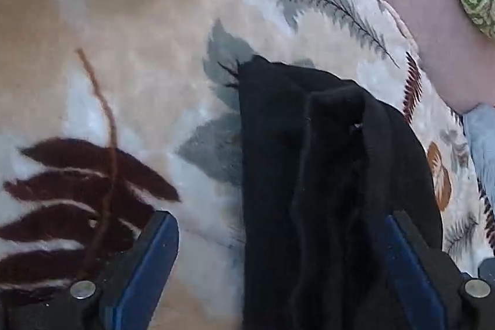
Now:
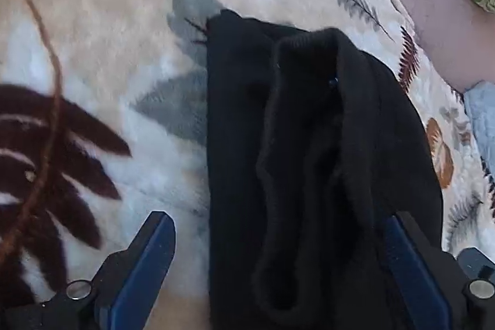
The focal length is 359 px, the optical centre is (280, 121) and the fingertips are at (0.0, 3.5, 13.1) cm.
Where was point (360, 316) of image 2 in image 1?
out of view
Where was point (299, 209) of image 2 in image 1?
[323, 247]
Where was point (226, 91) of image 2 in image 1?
[259, 137]
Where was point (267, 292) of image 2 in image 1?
[299, 318]
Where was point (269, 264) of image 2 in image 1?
[300, 293]
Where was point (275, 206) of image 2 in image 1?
[304, 245]
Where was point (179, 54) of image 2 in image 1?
[214, 98]
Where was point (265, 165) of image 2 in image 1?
[298, 209]
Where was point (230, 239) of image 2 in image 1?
[262, 270]
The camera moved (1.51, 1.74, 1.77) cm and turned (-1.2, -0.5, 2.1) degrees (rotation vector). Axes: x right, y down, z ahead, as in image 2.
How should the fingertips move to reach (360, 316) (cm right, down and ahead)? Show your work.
Same point in image 1: out of view, so can't triangulate
Estimated depth ≈ 12.0 cm
Right of the camera ≈ 3.1 cm
Down from the camera ≈ 7.5 cm
From the fingertips = (right, down, depth) − fingertips = (3.1, 7.5, 12.0) − (0.0, 3.5, 13.1) = (3.1, 4.0, -1.1) cm
If I closed now, would that point be between the fingertips? no
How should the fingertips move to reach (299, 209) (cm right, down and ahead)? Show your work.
Same point in image 1: (323, 247)
Lens distortion: too large to triangulate
Estimated depth ≈ 13.3 cm
Right of the camera = (x − centre x) × depth ÷ focal length = (299 − 280) × 13.3 ÷ 359 = 0.7 cm
Down from the camera = (y − centre y) × depth ÷ focal length = (209 − 121) × 13.3 ÷ 359 = 3.3 cm
From the fingertips = (right, down, depth) − fingertips = (0.7, 3.3, 13.3) − (0.0, 3.5, 13.1) = (0.7, -0.2, 0.2) cm
If I closed now, would that point be between the fingertips? yes
